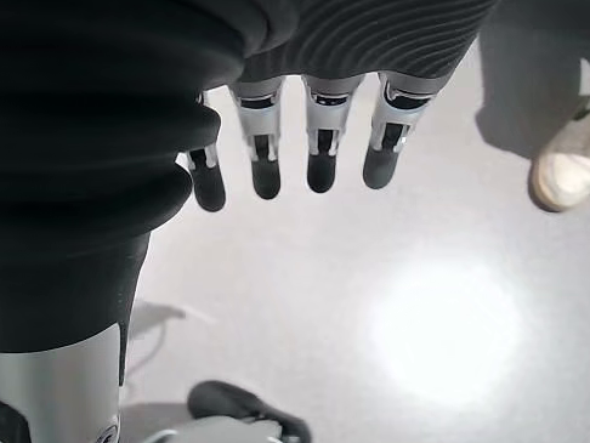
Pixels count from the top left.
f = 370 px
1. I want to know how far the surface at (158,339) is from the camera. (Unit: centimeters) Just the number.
58.7
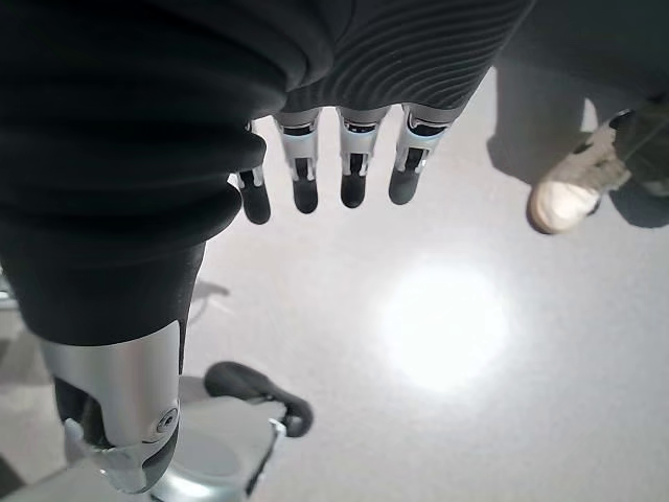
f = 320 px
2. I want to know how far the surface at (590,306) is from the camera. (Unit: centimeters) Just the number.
55.3
